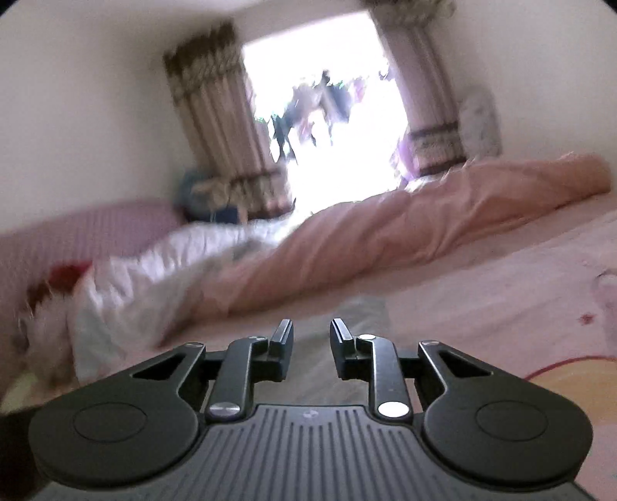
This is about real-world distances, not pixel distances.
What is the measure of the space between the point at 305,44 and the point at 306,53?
0.313ft

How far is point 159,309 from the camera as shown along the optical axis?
63.5 centimetres

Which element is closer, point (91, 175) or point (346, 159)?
point (91, 175)

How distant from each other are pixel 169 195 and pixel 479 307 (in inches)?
92.53

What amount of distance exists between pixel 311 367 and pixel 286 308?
0.864ft

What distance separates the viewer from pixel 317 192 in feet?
9.382

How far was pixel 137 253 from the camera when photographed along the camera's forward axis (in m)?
1.359

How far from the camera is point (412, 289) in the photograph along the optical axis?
49.7 cm

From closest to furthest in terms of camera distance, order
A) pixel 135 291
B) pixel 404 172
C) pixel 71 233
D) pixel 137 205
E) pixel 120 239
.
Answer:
pixel 135 291, pixel 71 233, pixel 120 239, pixel 137 205, pixel 404 172

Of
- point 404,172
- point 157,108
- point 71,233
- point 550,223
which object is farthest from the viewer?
point 404,172

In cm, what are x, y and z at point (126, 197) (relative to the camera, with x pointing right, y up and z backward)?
(-128.3, 44.5, -170.7)

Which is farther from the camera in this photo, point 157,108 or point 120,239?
point 157,108

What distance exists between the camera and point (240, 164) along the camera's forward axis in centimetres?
223.3

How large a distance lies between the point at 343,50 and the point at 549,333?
3012mm

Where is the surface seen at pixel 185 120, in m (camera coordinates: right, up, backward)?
(-1.144, 1.308, -2.292)

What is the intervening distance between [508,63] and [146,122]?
2821 millimetres

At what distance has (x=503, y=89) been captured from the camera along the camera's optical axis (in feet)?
4.771

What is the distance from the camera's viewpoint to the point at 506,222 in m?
0.597

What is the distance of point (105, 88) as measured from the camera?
4.963 ft

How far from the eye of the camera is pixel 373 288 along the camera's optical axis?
1.853 feet

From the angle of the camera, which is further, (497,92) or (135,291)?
(497,92)

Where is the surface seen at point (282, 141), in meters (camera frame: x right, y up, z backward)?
(-0.272, 1.279, -2.904)

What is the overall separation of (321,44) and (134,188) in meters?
2.180
